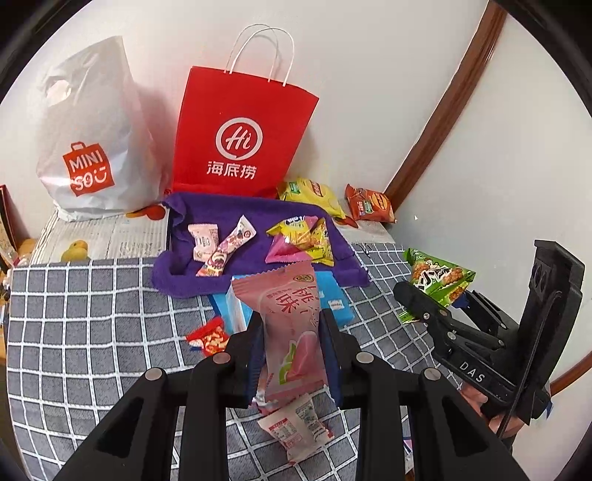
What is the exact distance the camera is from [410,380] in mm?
62

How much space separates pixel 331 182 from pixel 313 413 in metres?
0.594

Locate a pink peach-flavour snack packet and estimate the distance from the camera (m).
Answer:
(292, 326), 0.104 m

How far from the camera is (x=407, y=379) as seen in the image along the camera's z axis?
0.207 ft

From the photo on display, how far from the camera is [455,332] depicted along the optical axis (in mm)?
119

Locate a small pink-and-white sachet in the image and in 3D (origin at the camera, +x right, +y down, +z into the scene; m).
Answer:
(296, 426), at (0.005, 0.184, 0.197)

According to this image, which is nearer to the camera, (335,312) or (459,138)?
(335,312)

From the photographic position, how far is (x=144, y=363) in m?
0.204

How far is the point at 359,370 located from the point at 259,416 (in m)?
0.214

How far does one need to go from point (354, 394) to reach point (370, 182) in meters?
0.737

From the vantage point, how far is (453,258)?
22.30 inches

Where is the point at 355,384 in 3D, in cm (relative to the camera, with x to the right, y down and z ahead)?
(2.1, 4.2, 6.4)

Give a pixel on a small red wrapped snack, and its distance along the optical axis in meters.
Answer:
[209, 337], 0.240 meters

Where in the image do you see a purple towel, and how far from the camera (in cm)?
(222,211), 43.0 cm

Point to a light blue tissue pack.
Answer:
[337,296]

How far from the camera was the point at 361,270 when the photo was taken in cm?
41.2

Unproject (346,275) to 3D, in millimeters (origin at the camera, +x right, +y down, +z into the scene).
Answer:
(98, 34, 393)

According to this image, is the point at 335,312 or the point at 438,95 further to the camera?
the point at 438,95

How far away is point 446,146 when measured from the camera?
1.781ft

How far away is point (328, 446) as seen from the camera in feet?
0.678

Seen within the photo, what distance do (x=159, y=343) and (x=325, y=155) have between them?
563 mm

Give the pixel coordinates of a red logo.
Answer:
[89, 148]

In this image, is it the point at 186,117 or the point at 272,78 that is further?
the point at 272,78
